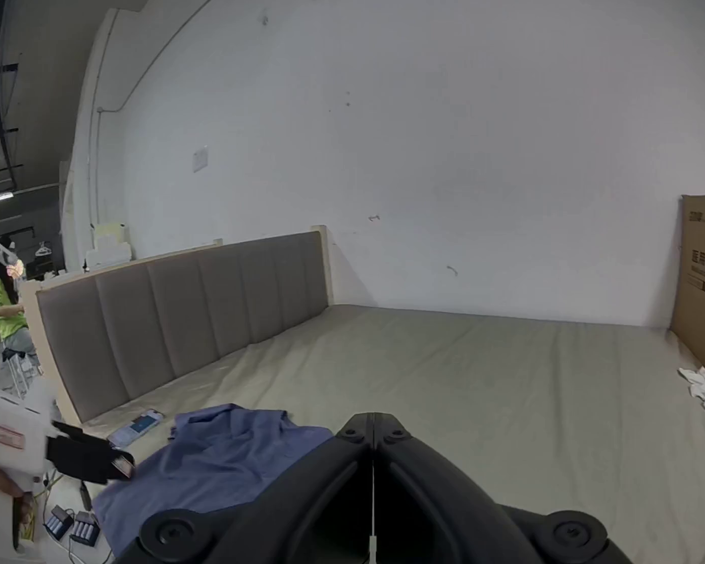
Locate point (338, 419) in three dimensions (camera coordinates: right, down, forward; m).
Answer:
(-0.030, 0.270, 0.522)

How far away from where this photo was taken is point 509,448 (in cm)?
37.3

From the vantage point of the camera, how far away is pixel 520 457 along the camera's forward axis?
34.7 cm

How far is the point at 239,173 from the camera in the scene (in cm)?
163.0

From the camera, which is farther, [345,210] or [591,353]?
[345,210]

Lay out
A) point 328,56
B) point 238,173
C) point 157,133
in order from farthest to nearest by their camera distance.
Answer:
point 157,133, point 238,173, point 328,56

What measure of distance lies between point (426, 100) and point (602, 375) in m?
1.117

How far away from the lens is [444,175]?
1.023 metres

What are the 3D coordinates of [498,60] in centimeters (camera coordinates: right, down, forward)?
(53.0, -85.8, 78.7)

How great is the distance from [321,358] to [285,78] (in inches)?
57.65

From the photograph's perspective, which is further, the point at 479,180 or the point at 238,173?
the point at 238,173

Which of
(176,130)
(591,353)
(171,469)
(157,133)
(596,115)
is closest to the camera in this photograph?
(171,469)

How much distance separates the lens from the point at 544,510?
0.239 metres

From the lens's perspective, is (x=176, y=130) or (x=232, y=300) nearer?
(x=232, y=300)

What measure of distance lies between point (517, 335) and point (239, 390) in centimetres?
82.7

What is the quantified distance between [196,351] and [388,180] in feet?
3.162

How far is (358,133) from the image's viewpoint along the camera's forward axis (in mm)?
1171

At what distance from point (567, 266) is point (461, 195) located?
47.6 centimetres

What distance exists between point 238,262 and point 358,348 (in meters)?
0.498

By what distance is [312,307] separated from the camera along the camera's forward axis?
1275 millimetres

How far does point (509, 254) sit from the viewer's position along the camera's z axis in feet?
3.125

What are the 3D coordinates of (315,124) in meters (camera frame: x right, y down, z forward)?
(-0.191, -0.774, 1.278)

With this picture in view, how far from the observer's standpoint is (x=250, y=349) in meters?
0.919
